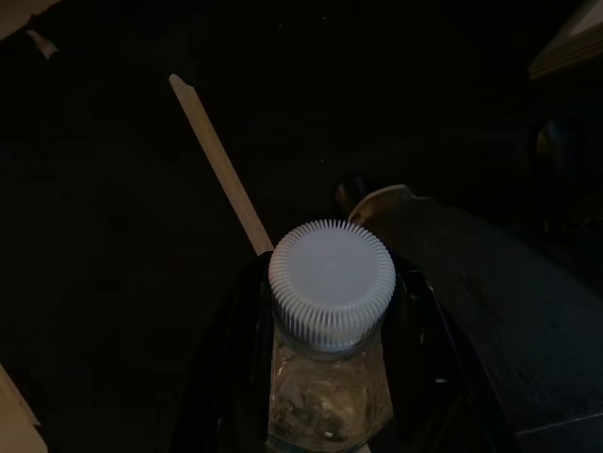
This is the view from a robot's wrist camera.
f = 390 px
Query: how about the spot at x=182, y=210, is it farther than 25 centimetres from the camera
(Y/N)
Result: Y.
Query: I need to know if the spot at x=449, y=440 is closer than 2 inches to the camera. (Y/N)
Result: N.
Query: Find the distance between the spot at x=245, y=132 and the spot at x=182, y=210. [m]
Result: 0.164 metres.
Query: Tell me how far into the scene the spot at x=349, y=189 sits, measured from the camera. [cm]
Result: 59.1 centimetres.
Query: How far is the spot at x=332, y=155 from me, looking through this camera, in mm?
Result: 585 millimetres.
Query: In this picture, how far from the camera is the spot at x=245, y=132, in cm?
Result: 58.5 centimetres.
